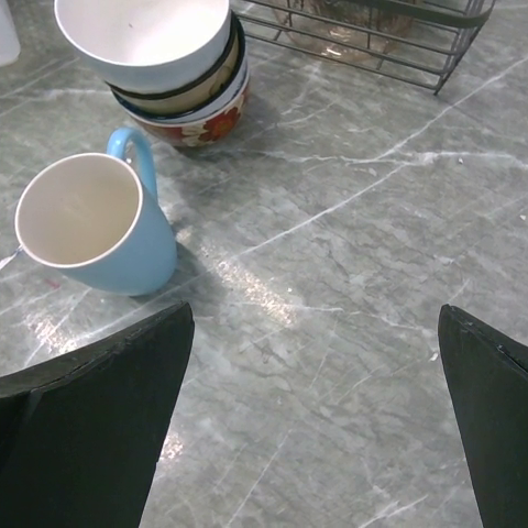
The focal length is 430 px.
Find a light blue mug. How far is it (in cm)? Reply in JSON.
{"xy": [95, 226], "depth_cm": 33.5}
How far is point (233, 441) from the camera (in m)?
0.32
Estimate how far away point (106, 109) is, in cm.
42.9
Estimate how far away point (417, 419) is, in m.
0.33
